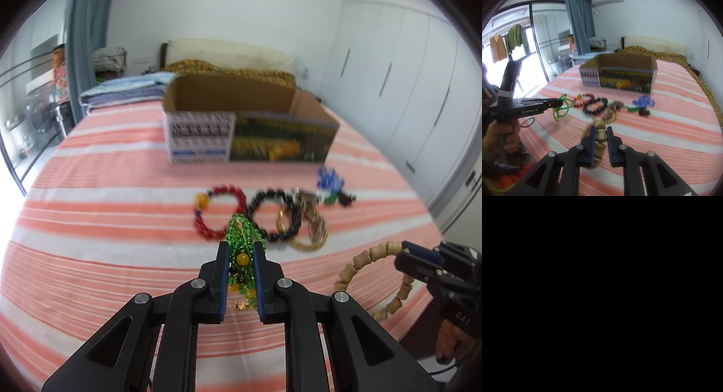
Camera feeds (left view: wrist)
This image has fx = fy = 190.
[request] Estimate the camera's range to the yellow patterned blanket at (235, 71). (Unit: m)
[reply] 1.852
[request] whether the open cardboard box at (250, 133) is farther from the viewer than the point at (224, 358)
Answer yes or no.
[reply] Yes.
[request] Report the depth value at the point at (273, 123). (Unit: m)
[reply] 0.238
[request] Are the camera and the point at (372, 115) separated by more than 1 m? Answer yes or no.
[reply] Yes.
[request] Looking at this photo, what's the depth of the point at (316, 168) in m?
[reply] 0.313
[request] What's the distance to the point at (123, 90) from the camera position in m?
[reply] 0.386
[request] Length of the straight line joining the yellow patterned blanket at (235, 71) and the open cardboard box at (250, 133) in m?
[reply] 2.165
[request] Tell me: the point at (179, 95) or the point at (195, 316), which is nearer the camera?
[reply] point at (195, 316)
